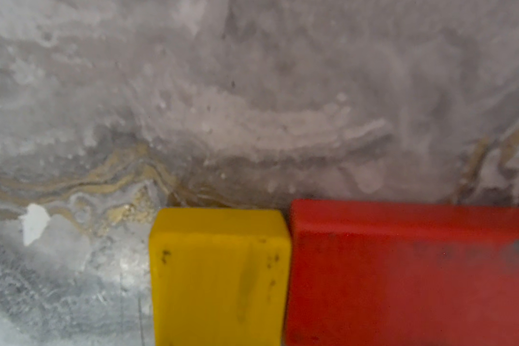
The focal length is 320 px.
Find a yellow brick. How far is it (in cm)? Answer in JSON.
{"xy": [227, 310], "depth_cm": 7.0}
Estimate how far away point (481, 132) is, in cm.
6.6
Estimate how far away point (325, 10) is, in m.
0.062
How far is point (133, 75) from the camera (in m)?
0.070
